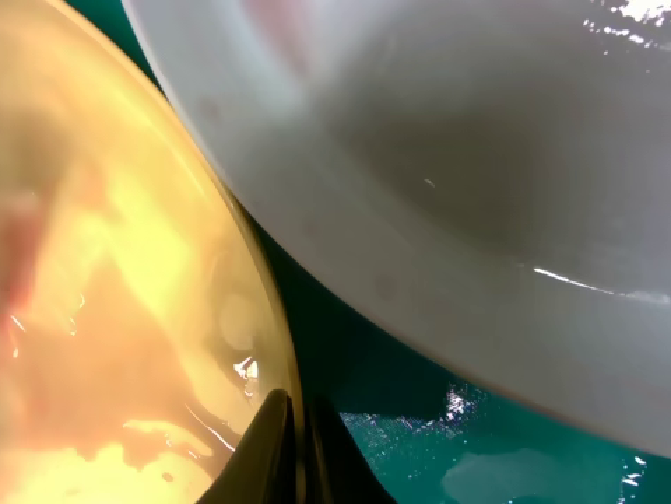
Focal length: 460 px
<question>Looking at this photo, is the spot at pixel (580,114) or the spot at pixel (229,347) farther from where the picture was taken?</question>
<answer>the spot at pixel (229,347)</answer>
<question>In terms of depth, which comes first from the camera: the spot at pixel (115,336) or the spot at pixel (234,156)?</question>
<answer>the spot at pixel (234,156)</answer>
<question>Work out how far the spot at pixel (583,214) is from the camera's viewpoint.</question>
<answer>3.2 inches</answer>
